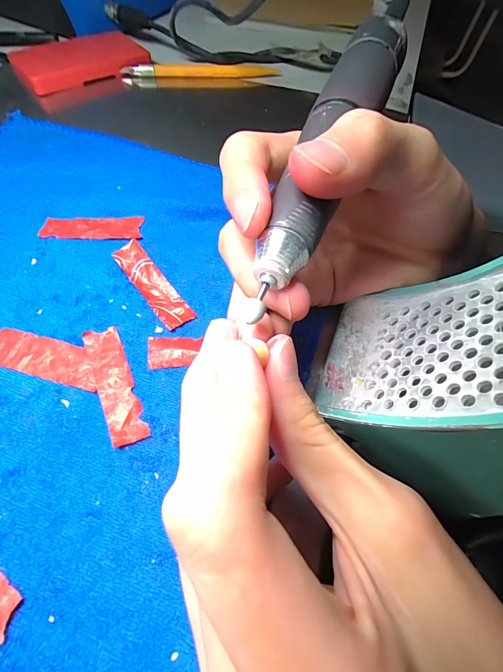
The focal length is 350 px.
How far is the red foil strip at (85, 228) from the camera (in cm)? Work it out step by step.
Edge pixels: (39, 229), (140, 227)
True size ≈ 6.0 cm
Apparent size = √((140 - 39)² + (229 - 227)²) = 101 px
Distance = focal length · true size / apparent size = 350 · 6.0 / 101 = 20.8 cm
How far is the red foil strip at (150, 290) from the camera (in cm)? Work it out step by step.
Edge pixels: (123, 246), (183, 324)
True size ≈ 5.3 cm
Apparent size = √((183 - 123)² + (324 - 246)²) = 98 px
Distance = focal length · true size / apparent size = 350 · 5.3 / 98 = 18.9 cm
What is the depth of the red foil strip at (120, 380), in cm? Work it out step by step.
Edge pixels: (100, 332), (132, 443)
True size ≈ 5.3 cm
Apparent size = √((132 - 100)² + (443 - 332)²) = 116 px
Distance = focal length · true size / apparent size = 350 · 5.3 / 116 = 16.0 cm
